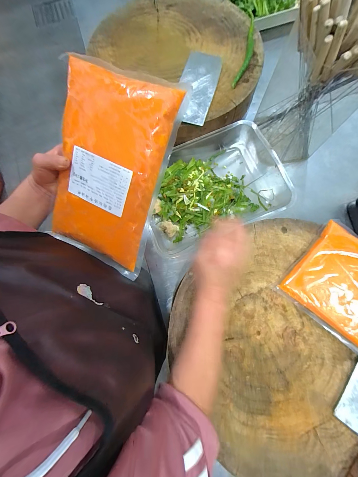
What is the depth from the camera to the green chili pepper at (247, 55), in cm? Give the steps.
Opposite edges: (250, 9), (234, 88)
True span across the line of sight ~ 20.5 cm
Apparent span = sqrt((250 - 234)**2 + (88 - 9)**2) = 81 px
Focal length ~ 200 px
Depth = focal length * true span / apparent span = 200 * 20.5 / 81 = 50.6 cm
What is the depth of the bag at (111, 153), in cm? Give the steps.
Opposite edges: (146, 74), (98, 257)
True span across the line of sight ~ 27.6 cm
Apparent span = sqrt((146 - 98)**2 + (257 - 74)**2) = 189 px
Depth = focal length * true span / apparent span = 200 * 27.6 / 189 = 29.2 cm
